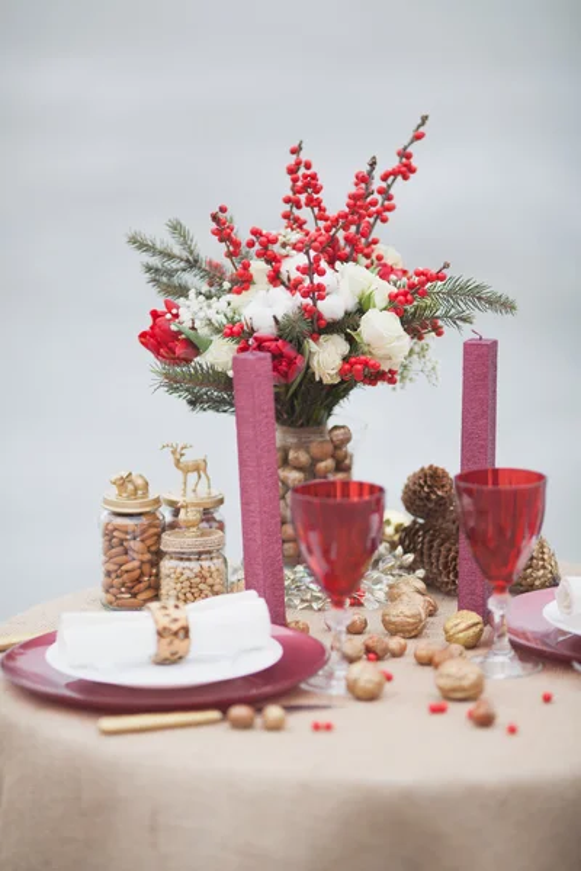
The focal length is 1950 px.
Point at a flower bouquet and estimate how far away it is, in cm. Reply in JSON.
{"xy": [302, 308], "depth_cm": 185.6}
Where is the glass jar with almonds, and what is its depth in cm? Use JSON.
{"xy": [131, 545], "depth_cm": 182.1}
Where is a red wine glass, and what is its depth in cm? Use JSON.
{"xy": [337, 552], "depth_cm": 153.3}
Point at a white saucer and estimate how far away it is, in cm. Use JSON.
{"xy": [172, 671], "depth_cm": 155.4}
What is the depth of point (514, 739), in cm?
148.3
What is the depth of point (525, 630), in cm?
169.3
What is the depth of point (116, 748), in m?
1.477
